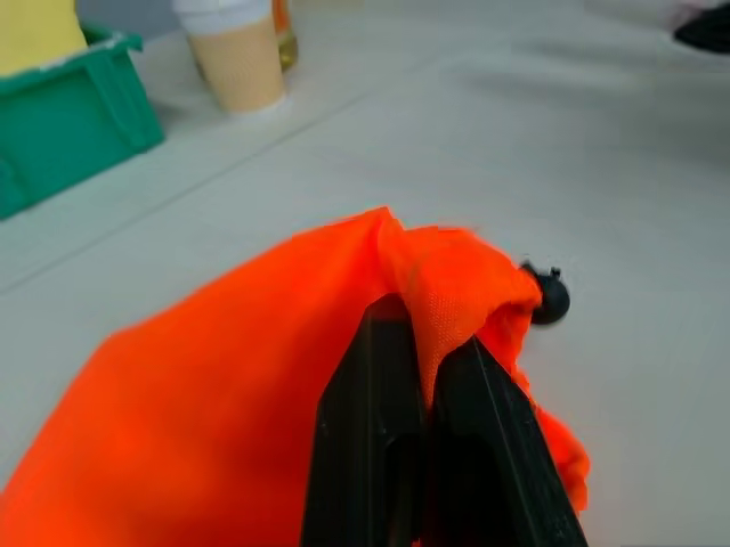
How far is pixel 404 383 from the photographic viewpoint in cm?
6.4

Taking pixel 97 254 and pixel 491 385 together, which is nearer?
pixel 491 385

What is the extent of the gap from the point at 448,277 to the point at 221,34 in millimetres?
319

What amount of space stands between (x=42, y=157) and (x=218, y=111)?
137 millimetres

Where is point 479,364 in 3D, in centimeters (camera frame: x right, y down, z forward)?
(1.7, 1.3, 6.6)

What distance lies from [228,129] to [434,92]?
0.539 feet

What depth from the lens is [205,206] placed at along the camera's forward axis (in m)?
0.280

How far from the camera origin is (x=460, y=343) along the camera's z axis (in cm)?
6.8

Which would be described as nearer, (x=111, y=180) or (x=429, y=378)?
(x=429, y=378)

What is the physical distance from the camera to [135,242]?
0.263 m

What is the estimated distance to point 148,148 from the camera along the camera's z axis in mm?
350

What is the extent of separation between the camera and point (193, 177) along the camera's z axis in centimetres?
31.0

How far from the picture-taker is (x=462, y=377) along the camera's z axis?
0.065 m

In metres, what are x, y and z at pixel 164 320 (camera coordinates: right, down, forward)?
(-0.081, 0.019, 0.183)

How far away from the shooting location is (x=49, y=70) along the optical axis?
278 millimetres

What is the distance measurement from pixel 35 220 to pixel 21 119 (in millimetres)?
66

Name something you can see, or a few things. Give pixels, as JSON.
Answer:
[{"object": "small black cord bead", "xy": [550, 299]}]

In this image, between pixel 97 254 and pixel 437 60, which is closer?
pixel 97 254
